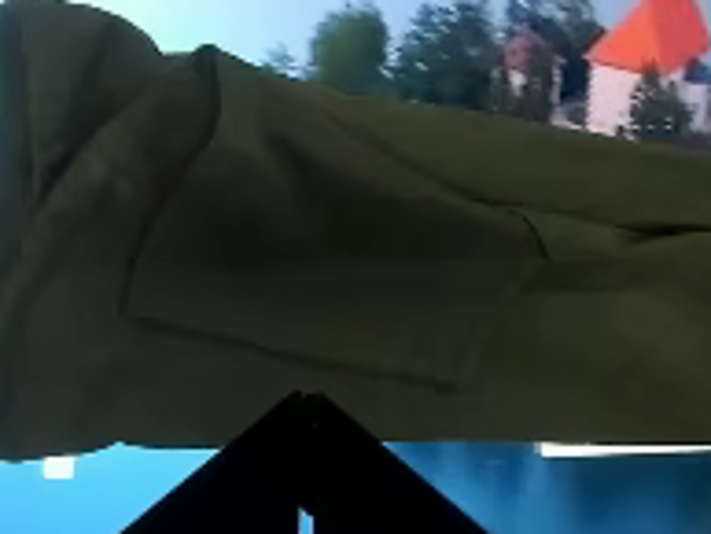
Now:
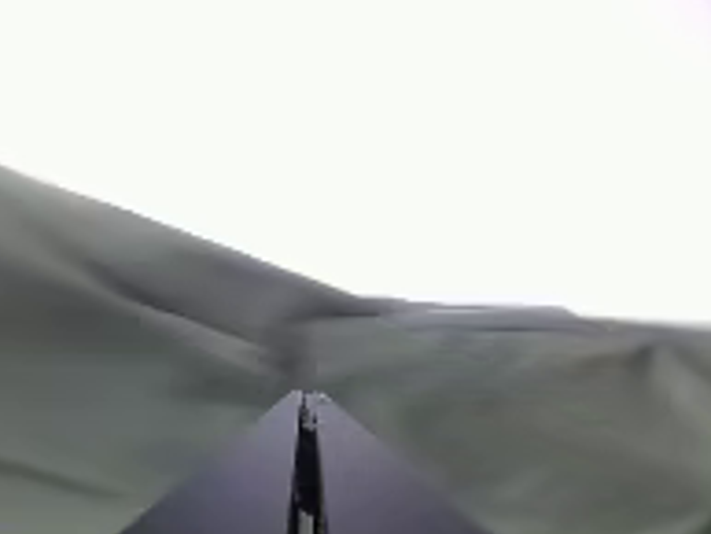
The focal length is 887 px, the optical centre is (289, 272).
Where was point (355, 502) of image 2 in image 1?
on the gripper
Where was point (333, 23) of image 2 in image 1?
out of view
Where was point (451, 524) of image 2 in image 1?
on the gripper
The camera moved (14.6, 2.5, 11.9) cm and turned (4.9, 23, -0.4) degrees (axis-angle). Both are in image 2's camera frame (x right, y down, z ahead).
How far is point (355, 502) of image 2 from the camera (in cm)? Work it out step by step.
In image 1: it moves with the camera, so can't triangulate
Depth by eye ~ 11.5 cm
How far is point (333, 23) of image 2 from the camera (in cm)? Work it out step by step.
In image 1: out of view, so can't triangulate
Depth by eye ~ 49.8 cm
